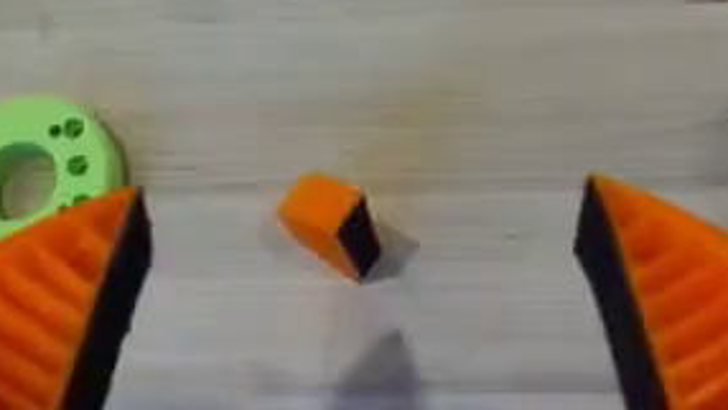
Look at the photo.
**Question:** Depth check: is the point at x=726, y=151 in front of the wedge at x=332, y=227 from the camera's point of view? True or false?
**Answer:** false

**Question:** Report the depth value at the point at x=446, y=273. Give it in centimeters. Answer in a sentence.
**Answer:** The point at x=446, y=273 sits 41.6 centimeters from the camera.

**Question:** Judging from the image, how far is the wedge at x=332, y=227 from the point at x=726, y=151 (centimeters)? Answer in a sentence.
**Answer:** distance from the wedge at x=332, y=227 to the point at x=726, y=151 is roughly 19.6 centimeters

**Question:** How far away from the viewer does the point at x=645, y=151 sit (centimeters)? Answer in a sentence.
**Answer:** The camera is separated from the point at x=645, y=151 by 42.2 centimeters.

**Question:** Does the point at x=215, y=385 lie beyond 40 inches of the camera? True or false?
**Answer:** false

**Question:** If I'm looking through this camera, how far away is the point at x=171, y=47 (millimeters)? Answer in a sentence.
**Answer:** Measured from the camera, the point at x=171, y=47 is 461 millimeters away.

